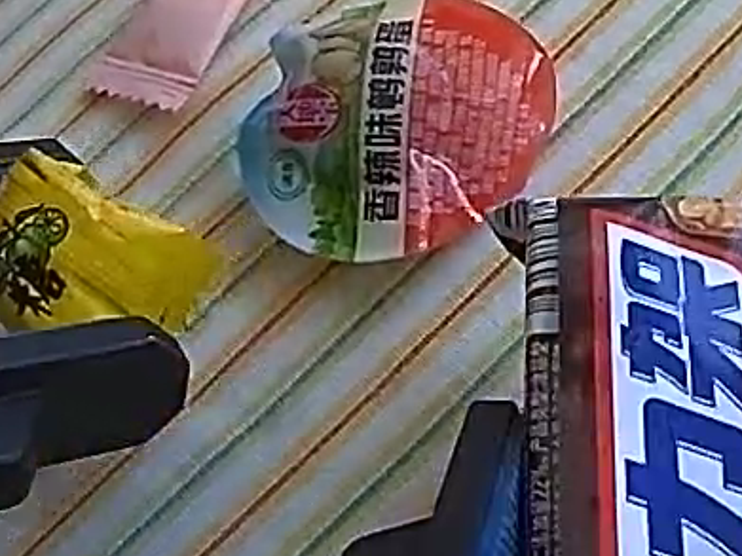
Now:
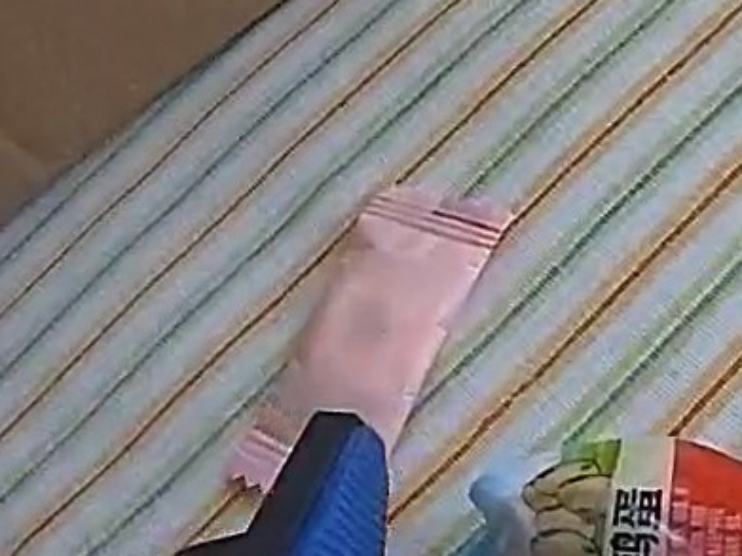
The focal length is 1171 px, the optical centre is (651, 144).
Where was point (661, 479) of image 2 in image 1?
[413, 14]
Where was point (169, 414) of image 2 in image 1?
[37, 59]
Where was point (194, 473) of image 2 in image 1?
[54, 97]
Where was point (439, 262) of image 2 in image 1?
out of view
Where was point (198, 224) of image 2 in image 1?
out of view
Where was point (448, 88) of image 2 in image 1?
out of view
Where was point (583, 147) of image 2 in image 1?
out of view
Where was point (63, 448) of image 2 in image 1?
out of view
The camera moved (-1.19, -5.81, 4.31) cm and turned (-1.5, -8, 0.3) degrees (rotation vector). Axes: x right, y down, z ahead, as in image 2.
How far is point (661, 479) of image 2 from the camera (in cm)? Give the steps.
Match in image 1: (413, 14)
Lens distortion: too large to triangulate
Depth ≈ 11.9 cm
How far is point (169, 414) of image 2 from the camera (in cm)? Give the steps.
Match in image 1: (37, 59)
Lens distortion: too large to triangulate
Depth ≈ 15.4 cm
